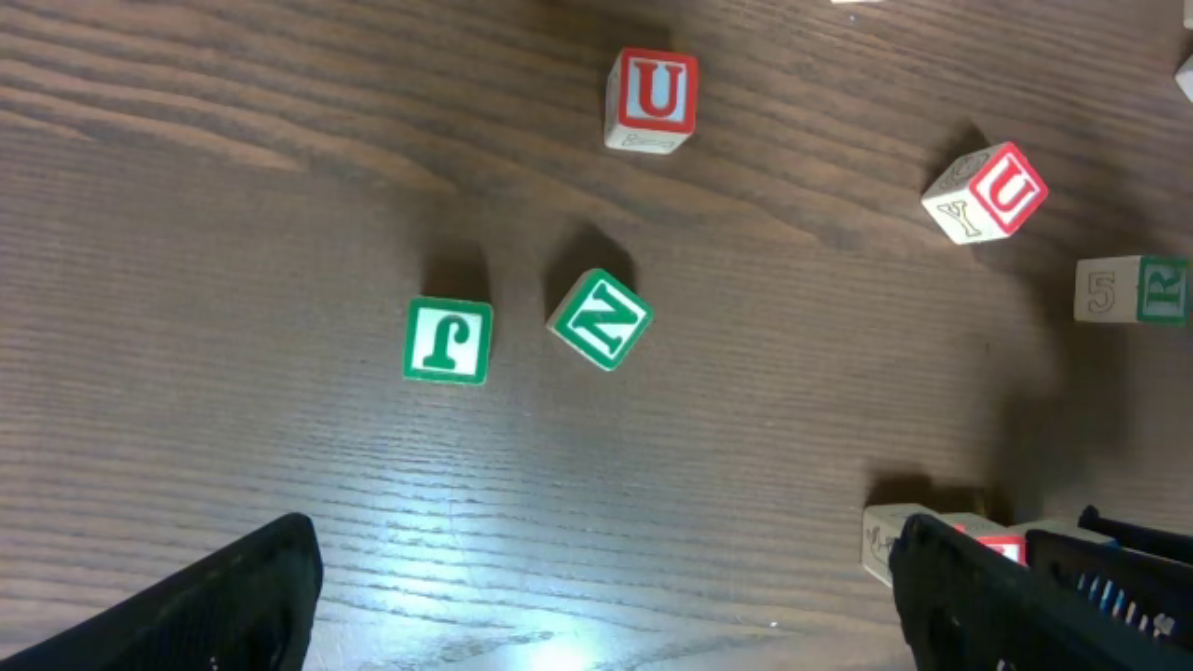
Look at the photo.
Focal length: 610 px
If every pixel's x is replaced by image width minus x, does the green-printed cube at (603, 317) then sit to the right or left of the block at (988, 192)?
right
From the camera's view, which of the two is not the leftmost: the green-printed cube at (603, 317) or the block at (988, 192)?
the block
